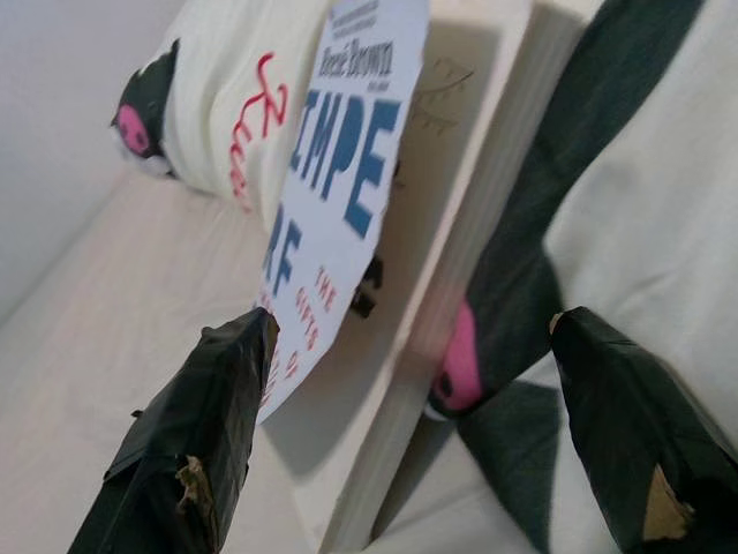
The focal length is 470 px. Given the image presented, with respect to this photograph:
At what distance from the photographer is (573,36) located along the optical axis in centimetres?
12.0

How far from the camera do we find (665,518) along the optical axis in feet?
0.212

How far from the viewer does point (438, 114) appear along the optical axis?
142mm

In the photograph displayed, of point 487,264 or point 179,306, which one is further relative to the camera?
point 179,306

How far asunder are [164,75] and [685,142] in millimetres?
342

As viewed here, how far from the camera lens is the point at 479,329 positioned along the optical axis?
0.136 meters

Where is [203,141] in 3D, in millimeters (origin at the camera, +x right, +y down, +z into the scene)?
(-109, -86, 311)

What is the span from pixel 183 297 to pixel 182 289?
13 millimetres

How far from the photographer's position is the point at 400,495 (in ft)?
0.566

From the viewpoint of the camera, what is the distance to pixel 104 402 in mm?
409

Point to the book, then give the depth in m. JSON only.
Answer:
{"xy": [347, 196], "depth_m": 0.151}

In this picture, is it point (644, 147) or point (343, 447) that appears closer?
point (644, 147)

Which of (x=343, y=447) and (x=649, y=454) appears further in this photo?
(x=343, y=447)

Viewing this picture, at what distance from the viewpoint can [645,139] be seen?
0.325ft

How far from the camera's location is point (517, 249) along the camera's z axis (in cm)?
12.8

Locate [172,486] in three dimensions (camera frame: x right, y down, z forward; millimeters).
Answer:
(-26, 29, 62)

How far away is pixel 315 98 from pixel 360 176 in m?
0.083
